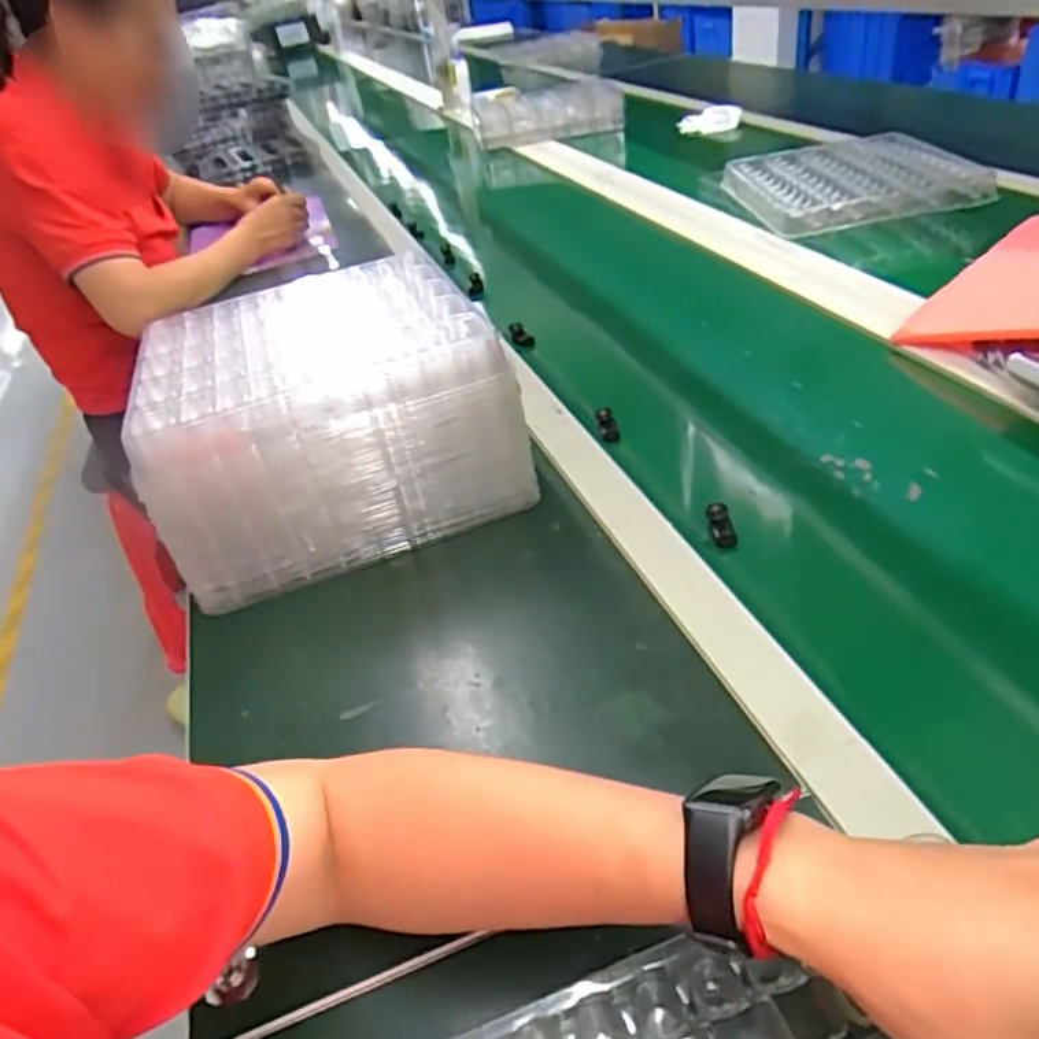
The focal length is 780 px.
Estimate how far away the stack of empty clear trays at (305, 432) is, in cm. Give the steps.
Opposite edges: (135, 487), (506, 359)
Actual size ≈ 31.7 cm
Apparent size = √((506 − 135)² + (487 − 359)²) = 392 px
Depth = focal length × actual size ÷ apparent size = 780 × 31.7 ÷ 392 = 63.1 cm
